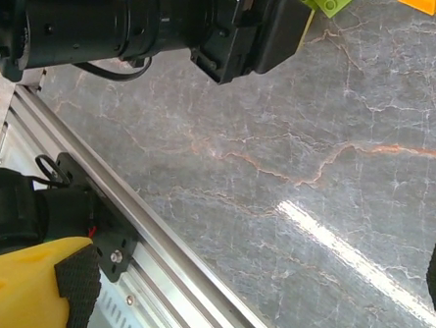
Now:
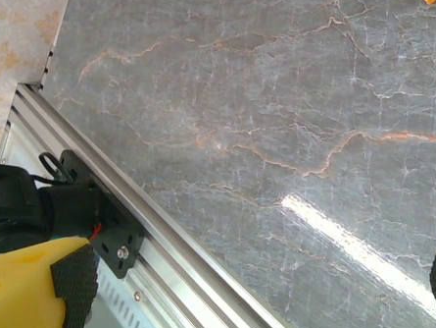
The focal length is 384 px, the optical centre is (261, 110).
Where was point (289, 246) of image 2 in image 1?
[280, 254]
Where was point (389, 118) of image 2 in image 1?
[381, 131]
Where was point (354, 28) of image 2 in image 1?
[348, 41]
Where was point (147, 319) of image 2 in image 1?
[139, 323]
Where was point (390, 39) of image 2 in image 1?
[383, 53]
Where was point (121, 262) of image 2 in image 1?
[114, 266]
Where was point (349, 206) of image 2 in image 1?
[340, 217]
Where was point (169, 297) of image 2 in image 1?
[160, 301]
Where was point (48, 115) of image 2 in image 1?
[45, 117]
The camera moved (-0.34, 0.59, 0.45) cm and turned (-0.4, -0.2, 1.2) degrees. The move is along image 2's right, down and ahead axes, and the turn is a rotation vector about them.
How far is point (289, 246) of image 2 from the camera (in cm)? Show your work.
In image 1: (280, 254)
Lens distortion: small
Without the rotation = (280, 254) rotated by (0.4, 0.2, -1.2) degrees = (284, 251)
Parallax in x = 284 - 289 = -5 px, too small to triangulate
Estimated depth: about 32.0 cm
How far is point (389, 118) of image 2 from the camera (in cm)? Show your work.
In image 1: (381, 131)
Lens distortion: small
Without the rotation = (381, 131) rotated by (0.4, 0.2, -1.2) degrees = (383, 126)
Parallax in y = 126 - 118 = 8 px, too small to triangulate
Estimated depth: about 27.9 cm
